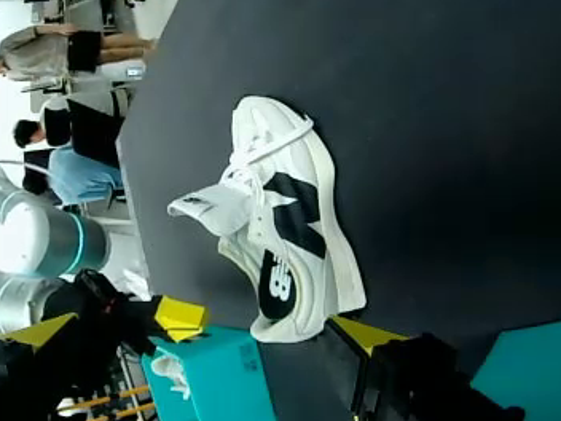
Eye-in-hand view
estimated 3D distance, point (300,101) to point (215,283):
40.5 centimetres
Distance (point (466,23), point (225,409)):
60.4 centimetres
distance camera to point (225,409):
49.2 centimetres
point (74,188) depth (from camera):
202.5 centimetres
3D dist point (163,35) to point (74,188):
182.3 centimetres
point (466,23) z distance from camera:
21.9 centimetres
